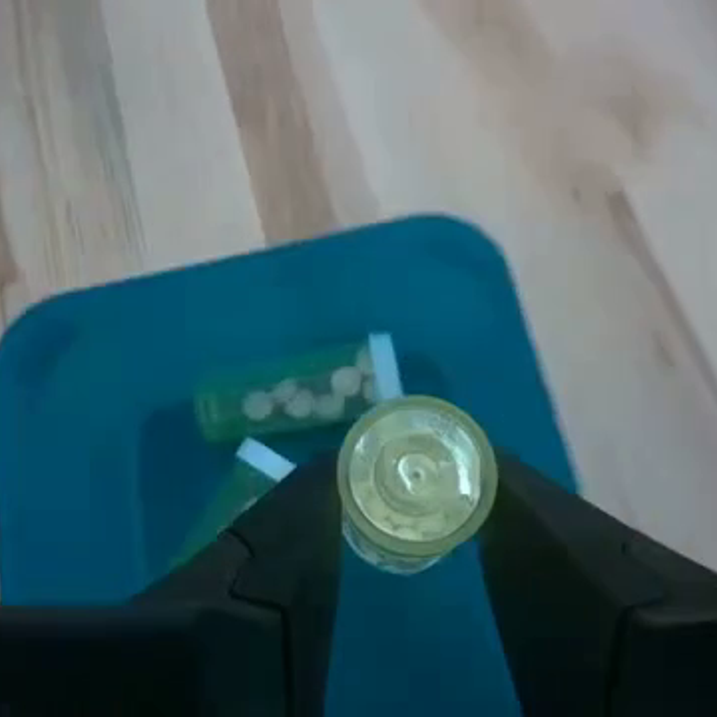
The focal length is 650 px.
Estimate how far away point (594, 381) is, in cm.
21.3
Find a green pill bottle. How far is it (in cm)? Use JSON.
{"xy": [285, 411], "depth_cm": 19.9}
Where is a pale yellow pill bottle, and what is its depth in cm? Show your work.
Location: (417, 480)
Opposite edges: (403, 396), (432, 563)
Apparent size = sqrt((432 - 403)^2 + (563 - 396)^2) = 169 px
True size: about 2.4 cm
Distance from the camera = focal length * true size / apparent size = 650 * 2.4 / 169 = 9.2 cm
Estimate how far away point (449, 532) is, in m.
0.090
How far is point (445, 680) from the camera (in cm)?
18.4
